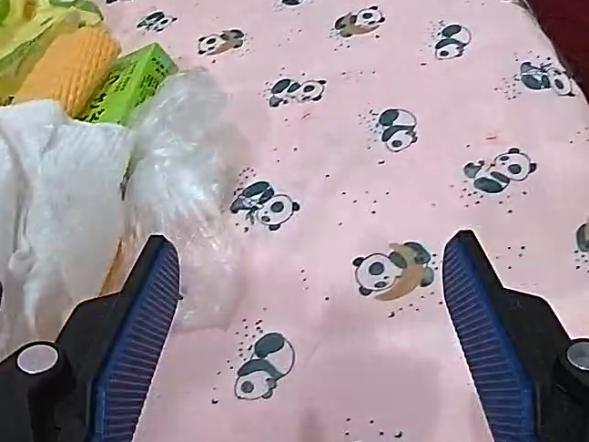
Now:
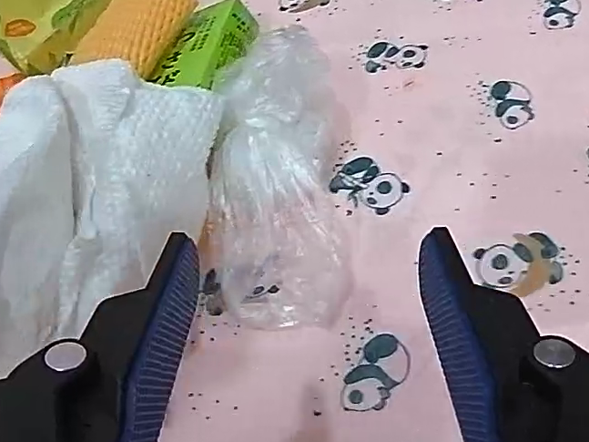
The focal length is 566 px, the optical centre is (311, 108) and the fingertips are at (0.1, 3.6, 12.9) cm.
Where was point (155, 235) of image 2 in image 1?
[74, 249]
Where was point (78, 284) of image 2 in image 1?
[16, 298]
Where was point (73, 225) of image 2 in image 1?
[11, 244]
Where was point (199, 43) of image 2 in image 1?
[122, 85]
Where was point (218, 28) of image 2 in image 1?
[138, 71]
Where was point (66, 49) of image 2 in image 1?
[9, 92]
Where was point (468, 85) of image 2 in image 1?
[359, 114]
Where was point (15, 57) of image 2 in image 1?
out of view
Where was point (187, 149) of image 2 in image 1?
[101, 177]
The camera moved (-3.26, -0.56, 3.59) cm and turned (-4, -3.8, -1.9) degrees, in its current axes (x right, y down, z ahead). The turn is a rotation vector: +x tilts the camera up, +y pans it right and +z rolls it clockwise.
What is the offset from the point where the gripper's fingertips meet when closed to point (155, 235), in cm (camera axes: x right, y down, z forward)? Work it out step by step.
Match in image 1: (74, 249)
Lens distortion: too large to triangulate
Depth: about 20.2 cm
Right of the camera: about -5.8 cm
Down from the camera: about 4.7 cm
From the fingertips = (right, down, depth) - fingertips = (-5.8, 4.7, 20.2) - (0.1, 3.6, 12.9) = (-5.9, 1.1, 7.3) cm
Between the fingers? no
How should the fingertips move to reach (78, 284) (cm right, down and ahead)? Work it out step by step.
Match in image 1: (16, 298)
Lens distortion: too large to triangulate
Depth: about 18.7 cm
Right of the camera: about -8.5 cm
Down from the camera: about 6.4 cm
From the fingertips = (right, down, depth) - fingertips = (-8.5, 6.4, 18.7) - (0.1, 3.6, 12.9) = (-8.6, 2.8, 5.8) cm
Between the fingers? no
